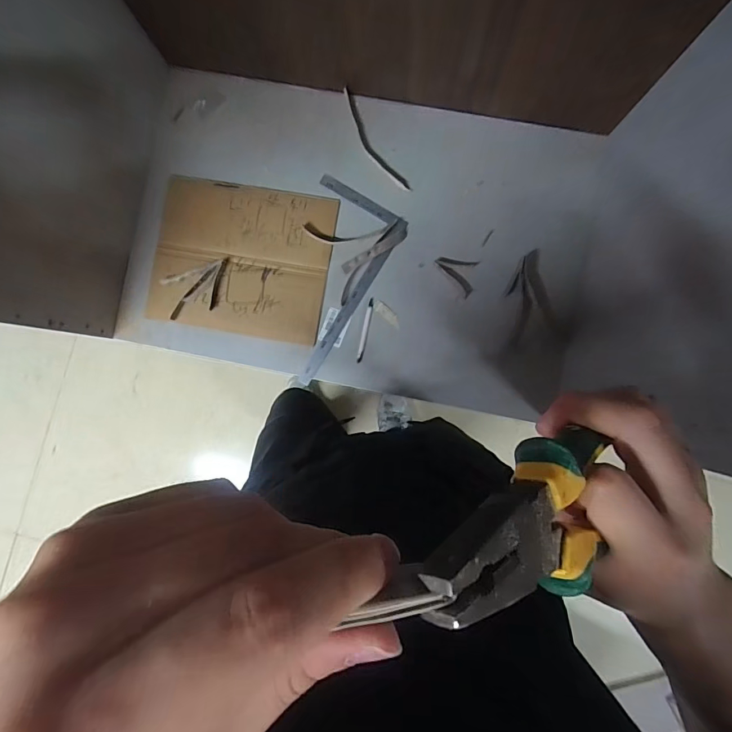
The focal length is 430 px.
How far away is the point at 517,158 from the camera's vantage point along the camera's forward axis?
741 mm

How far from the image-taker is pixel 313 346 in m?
0.725

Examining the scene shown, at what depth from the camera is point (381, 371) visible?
0.717m

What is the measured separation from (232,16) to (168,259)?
0.380m

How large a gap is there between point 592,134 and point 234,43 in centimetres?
60.1

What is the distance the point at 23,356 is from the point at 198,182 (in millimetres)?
1097

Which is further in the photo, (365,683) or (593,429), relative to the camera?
(365,683)

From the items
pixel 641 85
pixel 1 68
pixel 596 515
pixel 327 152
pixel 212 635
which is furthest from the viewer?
pixel 327 152

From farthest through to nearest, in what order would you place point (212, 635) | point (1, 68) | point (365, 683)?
point (1, 68), point (365, 683), point (212, 635)

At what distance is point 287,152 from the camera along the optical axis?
0.743 m

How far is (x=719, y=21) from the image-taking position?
465 mm

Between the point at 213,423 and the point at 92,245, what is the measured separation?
0.835 m

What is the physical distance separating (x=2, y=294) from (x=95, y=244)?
172 millimetres

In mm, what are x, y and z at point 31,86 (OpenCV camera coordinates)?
(-408, -341, 522)

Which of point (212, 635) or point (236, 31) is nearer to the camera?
point (212, 635)

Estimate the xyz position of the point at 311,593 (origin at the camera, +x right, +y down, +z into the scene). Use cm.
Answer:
(-1.2, 5.1, 9.6)

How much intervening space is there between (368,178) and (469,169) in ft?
0.568

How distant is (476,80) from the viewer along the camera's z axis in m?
0.649

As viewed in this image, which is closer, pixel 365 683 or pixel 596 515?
pixel 596 515

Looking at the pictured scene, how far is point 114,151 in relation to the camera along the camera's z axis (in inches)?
26.15

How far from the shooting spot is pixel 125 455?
4.710 ft

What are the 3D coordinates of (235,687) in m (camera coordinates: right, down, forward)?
(-0.025, 0.062, 0.083)

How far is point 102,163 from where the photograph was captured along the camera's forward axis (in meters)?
0.649
